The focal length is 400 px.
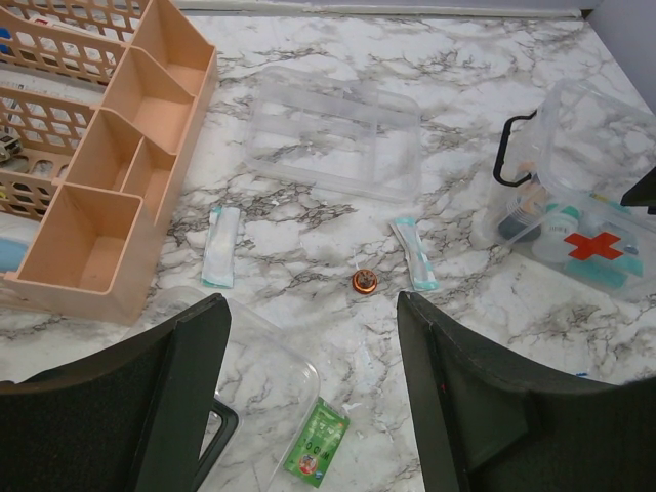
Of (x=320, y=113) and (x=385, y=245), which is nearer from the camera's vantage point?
(x=385, y=245)

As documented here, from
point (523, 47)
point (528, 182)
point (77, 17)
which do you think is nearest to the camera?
point (528, 182)

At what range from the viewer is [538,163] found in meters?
0.376

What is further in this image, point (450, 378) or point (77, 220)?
point (77, 220)

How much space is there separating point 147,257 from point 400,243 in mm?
258

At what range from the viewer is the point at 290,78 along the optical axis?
520 millimetres

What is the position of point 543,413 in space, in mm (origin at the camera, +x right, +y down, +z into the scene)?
(26, 20, 50)

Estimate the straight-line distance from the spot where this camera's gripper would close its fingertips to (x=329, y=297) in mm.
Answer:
259

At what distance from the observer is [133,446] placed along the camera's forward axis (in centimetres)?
7.7

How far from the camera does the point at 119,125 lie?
360mm

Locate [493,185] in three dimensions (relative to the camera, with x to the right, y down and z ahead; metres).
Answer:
(0.204, -0.084, 0.504)

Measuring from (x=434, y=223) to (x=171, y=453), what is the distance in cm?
41.4

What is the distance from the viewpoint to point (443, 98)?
56.3 centimetres

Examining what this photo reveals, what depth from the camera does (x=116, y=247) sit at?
0.382 meters

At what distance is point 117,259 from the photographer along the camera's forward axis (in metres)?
0.377

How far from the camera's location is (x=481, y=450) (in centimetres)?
7.0

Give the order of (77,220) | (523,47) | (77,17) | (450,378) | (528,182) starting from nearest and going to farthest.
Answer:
1. (450,378)
2. (77,220)
3. (528,182)
4. (77,17)
5. (523,47)

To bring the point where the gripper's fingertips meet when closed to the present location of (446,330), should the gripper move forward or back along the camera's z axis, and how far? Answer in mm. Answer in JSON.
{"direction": "back", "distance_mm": 47}

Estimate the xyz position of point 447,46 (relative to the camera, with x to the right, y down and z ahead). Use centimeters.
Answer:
(17.9, -31.6, 61.6)

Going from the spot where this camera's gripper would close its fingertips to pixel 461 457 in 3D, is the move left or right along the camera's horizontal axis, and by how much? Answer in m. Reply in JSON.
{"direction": "right", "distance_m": 0.033}

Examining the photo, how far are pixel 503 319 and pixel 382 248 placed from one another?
0.152 m

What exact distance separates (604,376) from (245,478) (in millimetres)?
384

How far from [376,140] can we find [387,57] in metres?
0.160

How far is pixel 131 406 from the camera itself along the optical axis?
0.076 meters

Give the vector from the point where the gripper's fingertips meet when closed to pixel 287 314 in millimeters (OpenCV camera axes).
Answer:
(-36, 42, 242)

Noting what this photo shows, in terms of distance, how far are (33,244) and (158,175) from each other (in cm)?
15.1

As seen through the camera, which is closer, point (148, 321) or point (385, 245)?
point (148, 321)
